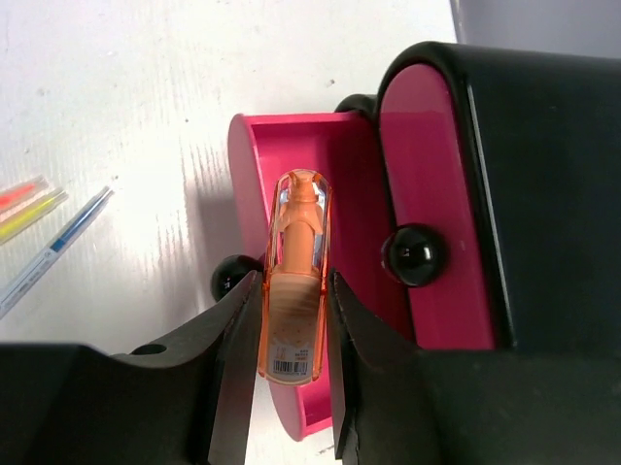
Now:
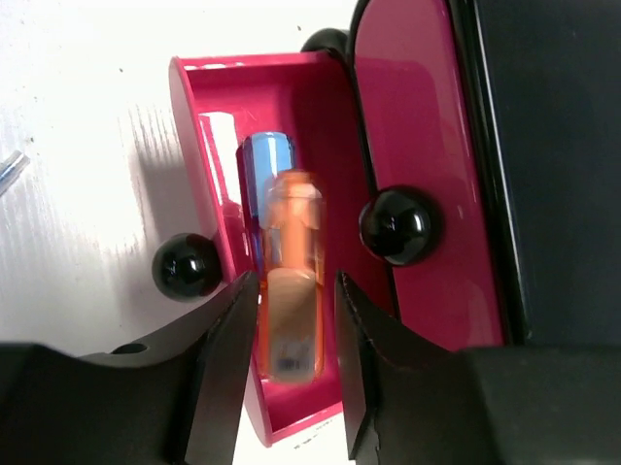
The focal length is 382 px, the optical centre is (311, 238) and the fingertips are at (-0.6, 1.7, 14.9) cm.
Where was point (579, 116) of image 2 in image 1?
[559, 170]
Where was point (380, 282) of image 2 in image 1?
[398, 301]
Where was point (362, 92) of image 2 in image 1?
[386, 146]
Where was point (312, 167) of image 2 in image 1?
[343, 204]
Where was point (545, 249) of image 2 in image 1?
[529, 276]
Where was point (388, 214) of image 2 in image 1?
[404, 245]
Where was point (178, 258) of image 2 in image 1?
[231, 276]
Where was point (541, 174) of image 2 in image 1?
[525, 216]
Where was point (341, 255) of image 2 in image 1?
[370, 282]
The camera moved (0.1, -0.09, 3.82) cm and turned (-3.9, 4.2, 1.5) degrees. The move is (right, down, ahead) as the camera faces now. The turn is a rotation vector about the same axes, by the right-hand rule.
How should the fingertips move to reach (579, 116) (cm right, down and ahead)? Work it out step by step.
In image 1: (559, 170)
Lens distortion: small
Corrected for the turn = (559, 170) rotated by (3.9, -4.2, -1.5) degrees = (522, 140)
Shift in x = 522 - 579 = -57 px
Pixels from centre = 522 - 311 = 211 px
Depth = (focal length * move right - pixels from centre * move ahead) / shift = (382 * 0.1 - 211 * 3.82) / (-57) = (38.2 - 806.02) / (-57) = -767.82 / (-57) = 13.5 cm
Right of the camera: about 9.6 cm
Down from the camera: about -4.4 cm
Offset = (right, down, depth) - fingertips = (9.6, -4.4, 13.5) - (-0.6, 1.7, 14.9) = (10.2, -6.1, -1.4) cm
Between the fingers? no
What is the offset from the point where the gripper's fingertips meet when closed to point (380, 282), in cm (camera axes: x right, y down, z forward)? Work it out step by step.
In image 1: (398, 301)
Lens distortion: small
Corrected for the turn = (398, 301) rotated by (3.9, -4.2, -1.5) degrees = (370, 272)
Shift in x = 370 - 380 = -10 px
Pixels from centre = 370 - 311 = 59 px
Depth = (focal length * move right - pixels from centre * move ahead) / shift = (382 * 0.1 - 59 * 3.82) / (-10) = (38.2 - 225.38) / (-10) = -187.18 / (-10) = 18.7 cm
Right of the camera = (x - centre x) * depth / focal length = (380 - 311) * 18.7 / 382 = 3.4 cm
Down from the camera = (y - centre y) * depth / focal length = (282 - 238) * 18.7 / 382 = 2.2 cm
Offset = (right, down, depth) - fingertips = (3.4, 2.2, 18.7) - (-0.6, 1.7, 14.9) = (4.0, 0.5, 3.8) cm
Between the fingers? no
